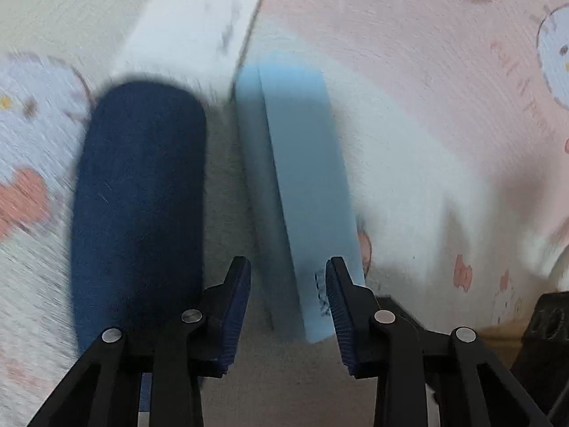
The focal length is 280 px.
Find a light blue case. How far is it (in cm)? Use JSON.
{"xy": [298, 190], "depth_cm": 14.1}
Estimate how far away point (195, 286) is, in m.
0.11
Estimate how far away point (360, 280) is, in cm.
14.7
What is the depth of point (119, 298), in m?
0.09
